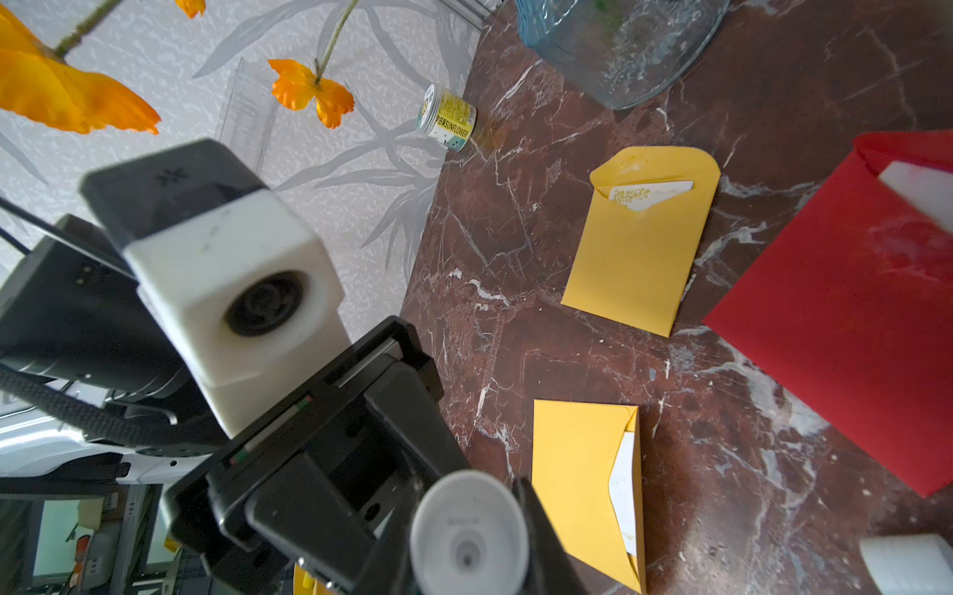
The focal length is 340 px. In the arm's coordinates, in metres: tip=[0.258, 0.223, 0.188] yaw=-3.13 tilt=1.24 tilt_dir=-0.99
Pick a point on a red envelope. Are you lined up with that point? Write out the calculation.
Red envelope: at (835, 313)
Going straight down, the gripper lands at: (756, 486)
Offset right in the picture ~ 0.059 m
Offset up in the picture ~ 0.072 m
Picture right, in the arm's axes = (cos(yaw), sin(yaw)) = (cos(-3.13), sin(-3.13)) = (-1.000, -0.012)
Picture up, in the arm's axes = (-sin(yaw), cos(yaw)) = (0.012, -1.000)
Move = offset right * picture right + offset up * picture up = 0.059 * (-1.000, -0.012) + 0.072 * (0.012, -1.000) = (-0.058, -0.073) m
Target = tip + move = (0.258, 0.223) + (-0.058, -0.073) = (0.200, 0.150) m
Length of the move = sqrt((-0.058)**2 + (-0.073)**2) = 0.093 m
Lined up (within 0.02 m)? 0.093 >= 0.02, so no
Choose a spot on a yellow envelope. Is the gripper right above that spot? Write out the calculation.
Yellow envelope: at (637, 246)
Going straight down, the gripper lands at: (756, 486)
Offset right in the picture ~ -0.028 m
Offset up in the picture ~ 0.160 m
Picture right, in the arm's axes = (cos(yaw), sin(yaw)) = (cos(-3.13), sin(-3.13)) = (-1.000, -0.012)
Picture up, in the arm's axes = (-sin(yaw), cos(yaw)) = (0.012, -1.000)
Move = offset right * picture right + offset up * picture up = -0.028 * (-1.000, -0.012) + 0.160 * (0.012, -1.000) = (0.030, -0.160) m
Target = tip + move = (0.258, 0.223) + (0.030, -0.160) = (0.288, 0.063) m
Length of the move = sqrt(0.030**2 + (-0.160)**2) = 0.163 m
Lined up (within 0.02 m)? 0.163 >= 0.02, so no
